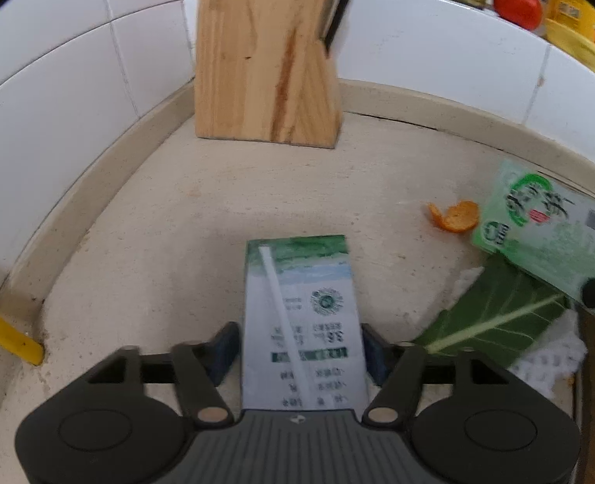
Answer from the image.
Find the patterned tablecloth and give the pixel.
not in this picture

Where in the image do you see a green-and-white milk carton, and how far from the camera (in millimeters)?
(303, 322), 121 mm

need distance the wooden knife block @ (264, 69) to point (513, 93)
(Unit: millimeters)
~289 mm

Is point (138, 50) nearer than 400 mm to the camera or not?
yes

